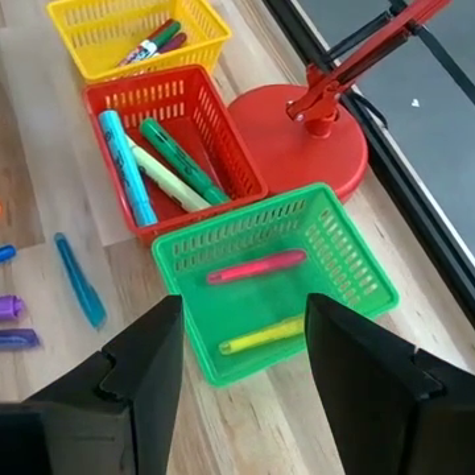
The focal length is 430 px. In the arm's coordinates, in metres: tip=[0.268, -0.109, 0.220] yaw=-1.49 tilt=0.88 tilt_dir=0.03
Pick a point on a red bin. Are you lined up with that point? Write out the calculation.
Red bin: pixel (172, 96)
Going straight down, the gripper lands at: (203, 418)
Error right in the image ≈ -0.036 m
Error up in the image ≈ 0.280 m
Image right, in the arm's axes = (cos(yaw), sin(yaw)) = (cos(-1.49), sin(-1.49)) = (0.081, -0.997)
Image up, in the arm's axes = (-sin(yaw), cos(yaw)) = (0.997, 0.081)
Move = error right * image right + error up * image up = -0.036 * (0.081, -0.997) + 0.280 * (0.997, 0.081) = (0.276, 0.059) m
Target = tip + move = (0.268, -0.109) + (0.276, 0.059) = (0.544, -0.050) m
Distance to move = sqrt(0.276^2 + 0.059^2) = 0.282 m
Lined up (within 0.02 m)? 0.282 >= 0.02, so no
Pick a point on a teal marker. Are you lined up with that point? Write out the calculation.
Teal marker: pixel (190, 172)
Going straight down, the gripper lands at: (203, 418)
Error right in the image ≈ -0.016 m
Error up in the image ≈ 0.203 m
Image right, in the arm's axes = (cos(yaw), sin(yaw)) = (cos(-1.49), sin(-1.49)) = (0.081, -0.997)
Image up, in the arm's axes = (-sin(yaw), cos(yaw)) = (0.997, 0.081)
Move = error right * image right + error up * image up = -0.016 * (0.081, -0.997) + 0.203 * (0.997, 0.081) = (0.201, 0.032) m
Target = tip + move = (0.268, -0.109) + (0.201, 0.032) = (0.469, -0.077) m
Distance to move = sqrt(0.201^2 + 0.032^2) = 0.204 m
Lined up (within 0.02 m)? 0.204 >= 0.02, so no
